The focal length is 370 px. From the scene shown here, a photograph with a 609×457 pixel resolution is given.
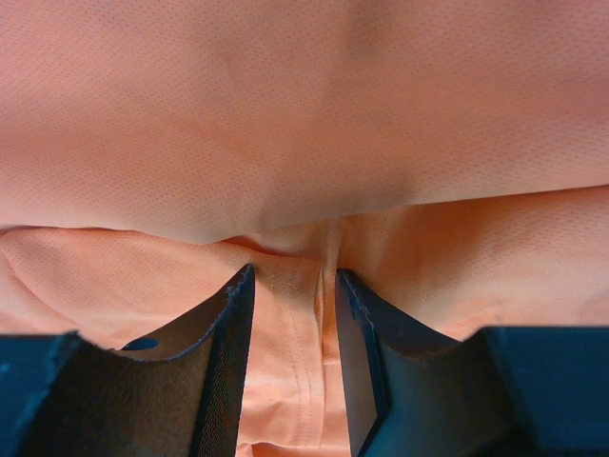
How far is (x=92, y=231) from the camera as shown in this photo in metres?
0.165

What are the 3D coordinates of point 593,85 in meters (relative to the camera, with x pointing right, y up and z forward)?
(0.076, 0.038, 0.097)

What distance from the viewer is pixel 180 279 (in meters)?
0.165

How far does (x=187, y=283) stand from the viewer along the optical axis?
16.6cm

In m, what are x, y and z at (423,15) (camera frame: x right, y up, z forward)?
(0.031, 0.056, 0.097)

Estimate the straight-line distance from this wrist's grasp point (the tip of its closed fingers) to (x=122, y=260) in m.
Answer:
0.079

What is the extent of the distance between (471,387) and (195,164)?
0.111 m

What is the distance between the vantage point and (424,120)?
0.355ft

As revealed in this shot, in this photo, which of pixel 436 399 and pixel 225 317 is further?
pixel 225 317

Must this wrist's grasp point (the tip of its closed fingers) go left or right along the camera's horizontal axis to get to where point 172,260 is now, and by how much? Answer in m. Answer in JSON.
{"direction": "left", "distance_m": 0.055}

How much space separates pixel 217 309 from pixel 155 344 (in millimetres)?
25

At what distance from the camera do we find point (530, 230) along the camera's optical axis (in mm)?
111

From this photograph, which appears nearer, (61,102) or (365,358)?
(365,358)

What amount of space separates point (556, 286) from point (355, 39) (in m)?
0.103

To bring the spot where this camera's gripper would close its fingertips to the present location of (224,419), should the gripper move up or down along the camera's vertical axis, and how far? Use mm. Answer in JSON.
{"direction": "down", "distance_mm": 26}

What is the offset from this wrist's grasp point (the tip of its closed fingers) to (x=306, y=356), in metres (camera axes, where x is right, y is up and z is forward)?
(0.004, -0.042, 0.029)

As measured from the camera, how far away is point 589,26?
0.296 feet

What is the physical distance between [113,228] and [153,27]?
0.269 ft

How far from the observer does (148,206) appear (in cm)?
13.8

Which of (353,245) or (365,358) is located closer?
(365,358)

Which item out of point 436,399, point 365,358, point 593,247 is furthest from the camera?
point 593,247

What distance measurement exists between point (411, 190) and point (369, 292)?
0.034 metres

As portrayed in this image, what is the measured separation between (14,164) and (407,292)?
159 mm

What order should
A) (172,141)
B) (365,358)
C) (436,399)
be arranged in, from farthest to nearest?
(172,141)
(365,358)
(436,399)

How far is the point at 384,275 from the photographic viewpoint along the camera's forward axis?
0.142 m

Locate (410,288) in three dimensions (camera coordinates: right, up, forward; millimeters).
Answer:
(39, -21, 139)

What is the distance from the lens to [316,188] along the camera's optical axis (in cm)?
12.4
